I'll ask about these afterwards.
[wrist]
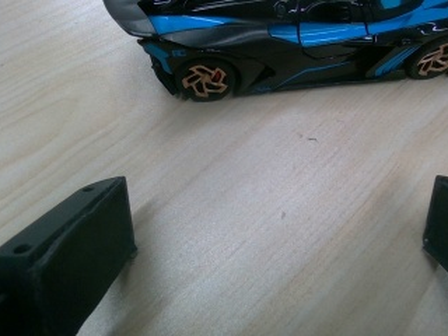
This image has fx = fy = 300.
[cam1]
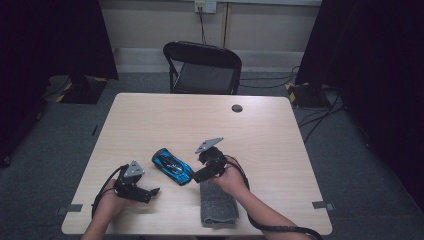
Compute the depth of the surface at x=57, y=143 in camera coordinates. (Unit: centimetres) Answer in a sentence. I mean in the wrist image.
The camera is 11.8 cm from the surface at x=57, y=143.
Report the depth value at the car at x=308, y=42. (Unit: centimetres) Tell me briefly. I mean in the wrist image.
Close to 10.2 cm.
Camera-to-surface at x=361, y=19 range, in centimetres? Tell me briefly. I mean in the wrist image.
Around 10.5 cm.
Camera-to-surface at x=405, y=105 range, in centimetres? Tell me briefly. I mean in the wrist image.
11.6 cm, roughly.
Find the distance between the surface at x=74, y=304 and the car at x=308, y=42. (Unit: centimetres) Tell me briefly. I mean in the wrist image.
Close to 10.0 cm.
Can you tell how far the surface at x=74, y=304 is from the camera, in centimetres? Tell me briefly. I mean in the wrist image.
Estimated at 6.3 cm.
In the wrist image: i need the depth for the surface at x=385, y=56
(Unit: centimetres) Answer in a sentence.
It's 10.8 cm away.
